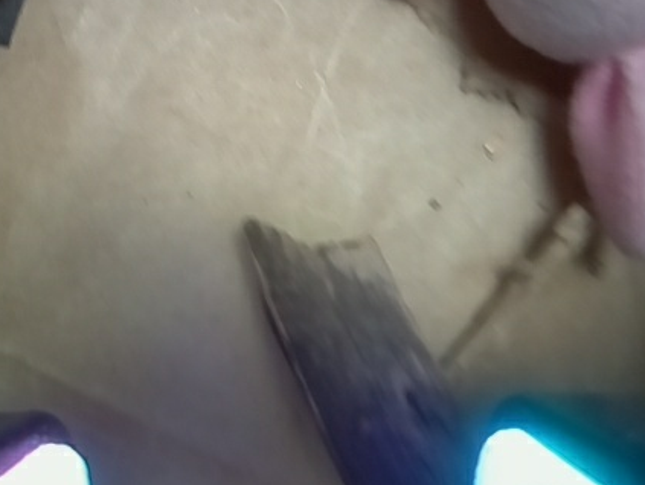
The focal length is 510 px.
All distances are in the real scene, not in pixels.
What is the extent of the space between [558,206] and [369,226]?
36 millimetres

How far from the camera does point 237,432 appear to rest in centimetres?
9.2

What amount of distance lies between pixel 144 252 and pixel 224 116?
0.092ft

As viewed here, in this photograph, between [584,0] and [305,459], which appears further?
[305,459]

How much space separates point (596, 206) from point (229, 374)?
0.232 feet

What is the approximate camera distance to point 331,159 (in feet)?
0.301

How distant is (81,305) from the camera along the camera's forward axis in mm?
86

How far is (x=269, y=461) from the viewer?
93mm

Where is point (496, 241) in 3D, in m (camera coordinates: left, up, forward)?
(-0.032, 0.000, 0.098)

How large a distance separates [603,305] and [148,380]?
88 millimetres

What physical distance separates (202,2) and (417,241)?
0.057m

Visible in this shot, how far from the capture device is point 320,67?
3.56 inches

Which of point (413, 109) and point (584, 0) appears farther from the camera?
point (413, 109)

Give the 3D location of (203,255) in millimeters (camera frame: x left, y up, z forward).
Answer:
(21, -2, 89)

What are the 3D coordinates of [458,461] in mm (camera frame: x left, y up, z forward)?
(-24, -38, 88)

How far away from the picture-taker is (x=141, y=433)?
89mm

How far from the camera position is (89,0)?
8.2 cm

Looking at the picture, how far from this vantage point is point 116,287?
3.41 inches

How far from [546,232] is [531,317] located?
0.054 ft

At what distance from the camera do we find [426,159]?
0.310 feet
